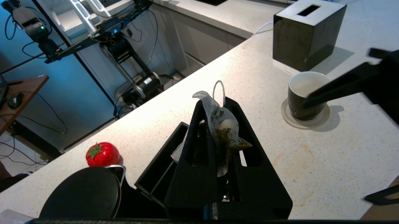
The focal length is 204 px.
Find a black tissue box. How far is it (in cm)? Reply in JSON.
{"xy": [306, 32], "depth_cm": 51.4}
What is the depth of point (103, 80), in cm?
165.5
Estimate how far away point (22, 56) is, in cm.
122.8
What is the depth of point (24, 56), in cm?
123.9
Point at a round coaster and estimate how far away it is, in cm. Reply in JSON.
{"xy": [287, 119], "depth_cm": 51.2}
